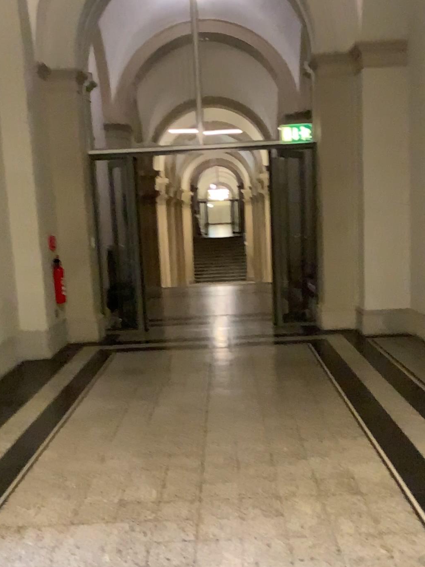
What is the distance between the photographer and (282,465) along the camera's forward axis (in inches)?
142

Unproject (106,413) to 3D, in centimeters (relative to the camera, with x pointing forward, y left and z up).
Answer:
(465, 75, -93)

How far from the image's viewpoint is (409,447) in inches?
148

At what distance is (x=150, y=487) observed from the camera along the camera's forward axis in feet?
11.1

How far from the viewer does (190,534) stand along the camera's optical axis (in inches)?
113

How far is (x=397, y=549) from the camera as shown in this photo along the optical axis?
105 inches

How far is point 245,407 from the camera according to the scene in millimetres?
4696

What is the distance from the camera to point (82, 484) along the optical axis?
136 inches

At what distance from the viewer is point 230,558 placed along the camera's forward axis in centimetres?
266

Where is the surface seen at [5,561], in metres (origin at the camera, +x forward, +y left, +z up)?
(2.71, 0.87, -1.17)

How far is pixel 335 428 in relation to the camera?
4.15m
